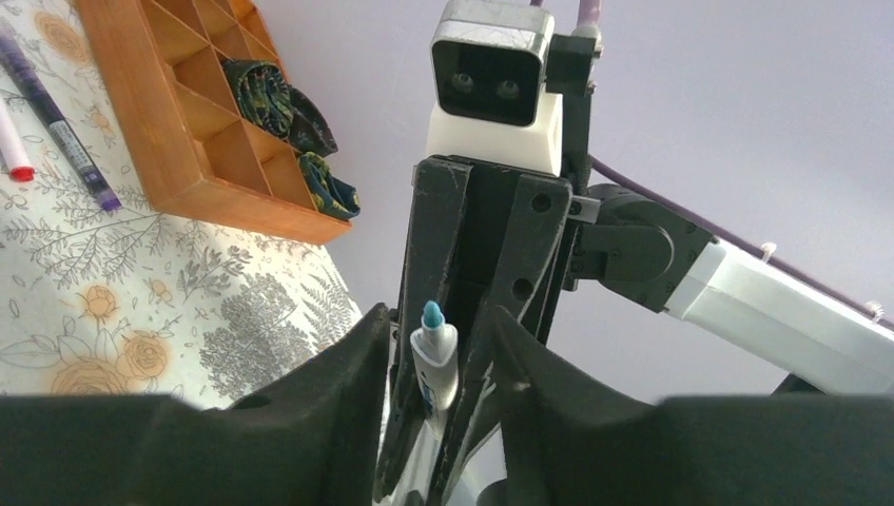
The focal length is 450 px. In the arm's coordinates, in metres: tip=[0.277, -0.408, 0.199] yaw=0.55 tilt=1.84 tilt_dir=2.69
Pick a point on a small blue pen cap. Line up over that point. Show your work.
Small blue pen cap: at (432, 316)
Going straight down, the gripper lands: below the picture
Error right in the picture ≈ -0.009 m
Error up in the picture ≈ -0.025 m (measured in the arm's xy plane; from this camera angle, the point appears above the landing spot)
Picture right, in the arm's axes = (cos(yaw), sin(yaw)) = (cos(0.55), sin(0.55)) = (0.853, 0.523)
Picture up, in the arm's axes = (-sin(yaw), cos(yaw)) = (-0.523, 0.853)
Move = error right · picture right + error up · picture up = -0.009 · (0.853, 0.523) + (-0.025) · (-0.523, 0.853) = (0.005, -0.026) m
Goal = tip + move = (0.277, -0.408) + (0.005, -0.026) = (0.282, -0.434) m
Distance to move = √(0.005² + (-0.026)²) = 0.026 m
Already lined up (within 0.02 m)? 0.026 ≥ 0.02, so no
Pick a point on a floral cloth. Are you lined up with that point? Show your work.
Floral cloth: at (156, 303)
Going straight down, the gripper lands: below the picture
Error right in the picture ≈ -0.046 m
Error up in the picture ≈ 0.133 m
Picture right, in the arm's axes = (cos(yaw), sin(yaw)) = (cos(0.55), sin(0.55)) = (0.853, 0.523)
Picture up, in the arm's axes = (-sin(yaw), cos(yaw)) = (-0.523, 0.853)
Move = error right · picture right + error up · picture up = -0.046 · (0.853, 0.523) + 0.133 · (-0.523, 0.853) = (-0.109, 0.089) m
Goal = tip + move = (0.277, -0.408) + (-0.109, 0.089) = (0.168, -0.319) m
Distance to move = √((-0.109)² + 0.089²) = 0.141 m
Lined up (within 0.02 m)? 0.141 ≥ 0.02, so no
